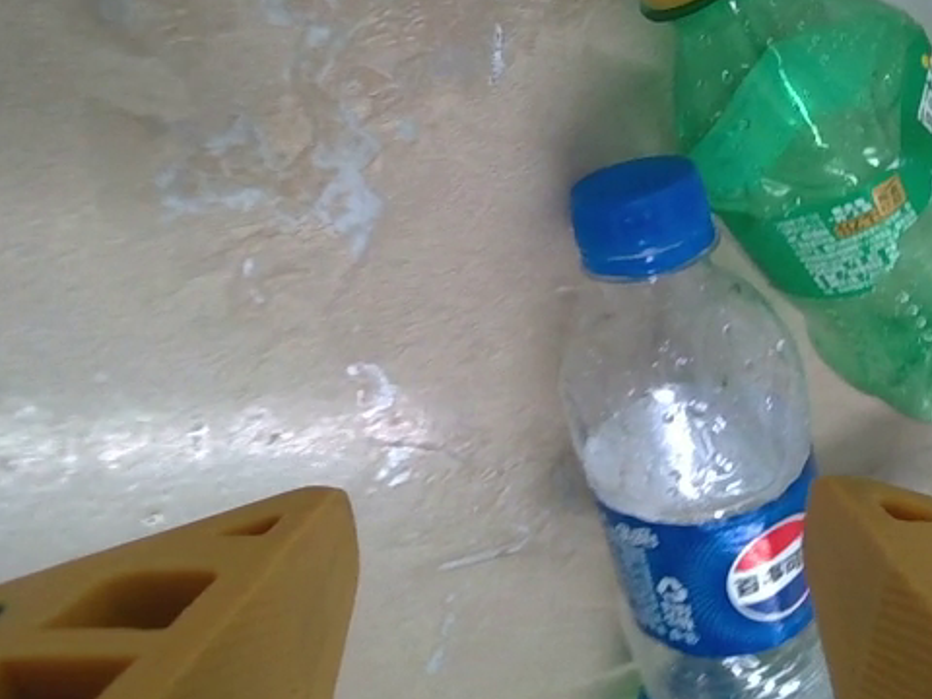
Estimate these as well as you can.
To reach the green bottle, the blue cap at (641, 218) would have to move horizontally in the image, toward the right.
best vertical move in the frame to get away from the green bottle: down
